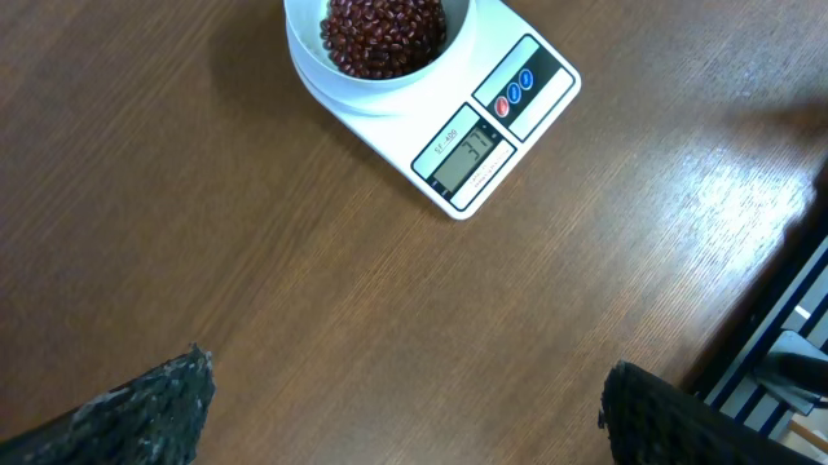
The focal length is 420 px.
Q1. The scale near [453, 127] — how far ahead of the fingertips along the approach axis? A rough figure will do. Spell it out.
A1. Twenty-six centimetres.

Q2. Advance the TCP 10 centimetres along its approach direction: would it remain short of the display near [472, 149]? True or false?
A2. True.

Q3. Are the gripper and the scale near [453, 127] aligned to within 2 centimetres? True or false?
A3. False.

